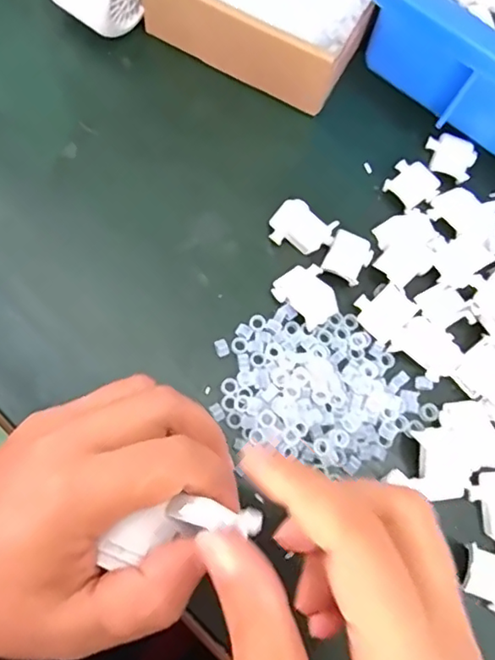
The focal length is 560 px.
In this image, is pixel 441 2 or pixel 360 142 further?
pixel 360 142

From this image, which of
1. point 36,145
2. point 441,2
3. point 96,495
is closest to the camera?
point 96,495

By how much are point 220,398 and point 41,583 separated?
0.123 m

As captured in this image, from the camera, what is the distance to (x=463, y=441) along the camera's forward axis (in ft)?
0.995

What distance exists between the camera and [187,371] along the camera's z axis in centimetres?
30.3

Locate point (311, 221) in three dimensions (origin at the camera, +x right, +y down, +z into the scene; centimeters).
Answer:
(3.7, -6.4, 32.5)

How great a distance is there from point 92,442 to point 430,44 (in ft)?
0.907

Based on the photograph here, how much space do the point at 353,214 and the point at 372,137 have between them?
0.056m

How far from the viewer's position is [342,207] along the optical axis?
33.5cm

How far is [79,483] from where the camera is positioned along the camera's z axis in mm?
208

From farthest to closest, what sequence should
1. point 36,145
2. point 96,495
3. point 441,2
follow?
point 36,145 → point 441,2 → point 96,495

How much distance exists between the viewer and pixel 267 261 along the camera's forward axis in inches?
12.67

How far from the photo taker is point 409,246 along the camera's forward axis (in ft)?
1.065

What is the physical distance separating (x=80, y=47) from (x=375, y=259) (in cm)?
23.0

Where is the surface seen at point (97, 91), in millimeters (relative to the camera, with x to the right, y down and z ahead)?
(-94, -150, 336)

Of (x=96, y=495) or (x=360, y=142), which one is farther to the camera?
(x=360, y=142)

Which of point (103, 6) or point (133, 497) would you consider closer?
point (133, 497)

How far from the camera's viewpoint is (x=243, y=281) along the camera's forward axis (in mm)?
319

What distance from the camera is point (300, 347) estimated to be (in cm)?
30.4

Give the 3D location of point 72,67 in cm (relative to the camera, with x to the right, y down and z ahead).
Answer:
(-11.2, -16.8, 33.7)

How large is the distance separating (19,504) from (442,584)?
144mm

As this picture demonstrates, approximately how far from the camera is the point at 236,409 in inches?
11.56

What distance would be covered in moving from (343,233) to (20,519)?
0.717 feet
